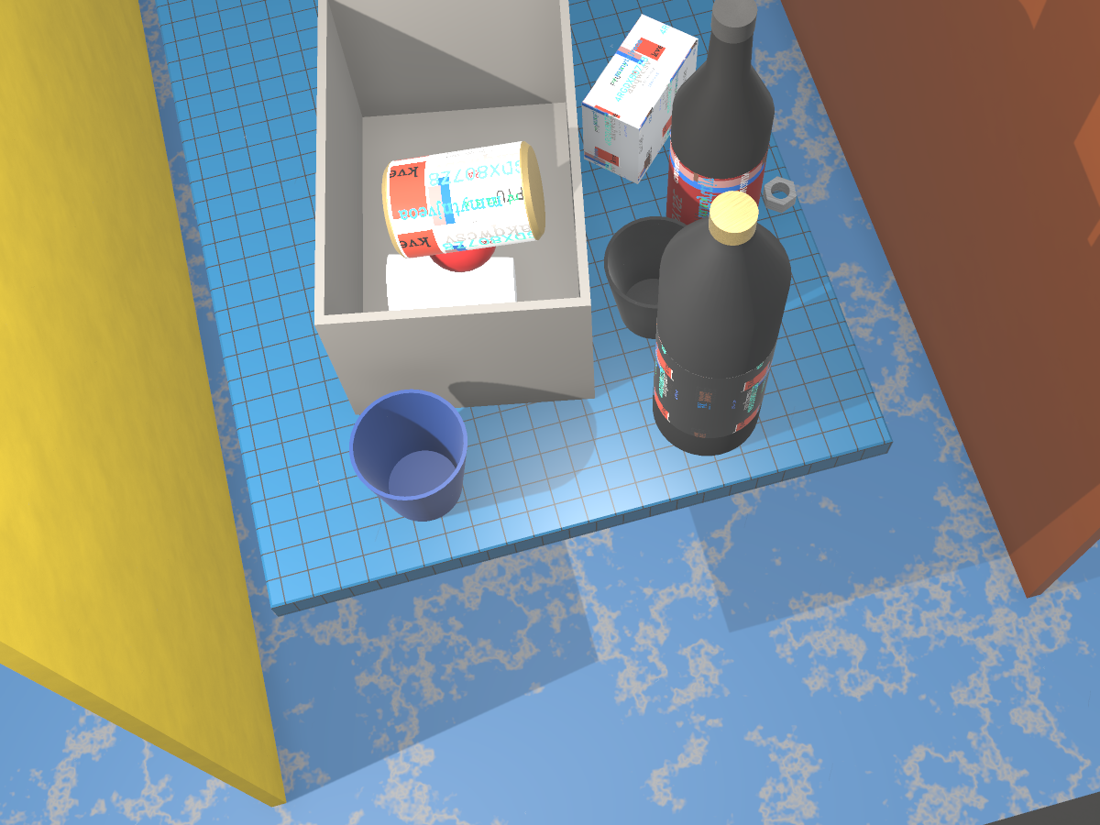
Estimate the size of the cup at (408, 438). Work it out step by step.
Real size: about 9.5 cm
Edge pixels: (399, 513), (415, 389)
Apparent size = sqrt((415 - 399)^2 + (513 - 389)^2) = 125 px
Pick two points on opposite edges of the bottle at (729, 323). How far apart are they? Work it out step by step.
Real size: about 8.3 cm
Edge pixels: (657, 319), (779, 326)
Apparent size = sqrt((779 - 657)^2 + (326 - 319)^2) = 122 px
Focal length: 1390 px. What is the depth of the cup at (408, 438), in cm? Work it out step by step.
Distance = focal length * real size / apparent size = 1390 * 9.5 / 125 = 105.6 cm
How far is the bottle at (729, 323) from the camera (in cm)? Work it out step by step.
Distance = focal length * real size / apparent size = 1390 * 8.3 / 122 = 94.6 cm
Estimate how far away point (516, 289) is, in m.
1.20
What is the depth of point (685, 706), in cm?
184.2
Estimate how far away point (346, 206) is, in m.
1.14
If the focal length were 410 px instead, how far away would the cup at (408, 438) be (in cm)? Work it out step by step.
Distance = focal length * real size / apparent size = 410 * 9.5 / 125 = 31.2 cm
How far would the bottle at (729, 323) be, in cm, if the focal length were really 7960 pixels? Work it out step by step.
Distance = focal length * real size / apparent size = 7960 * 8.3 / 122 = 541.5 cm
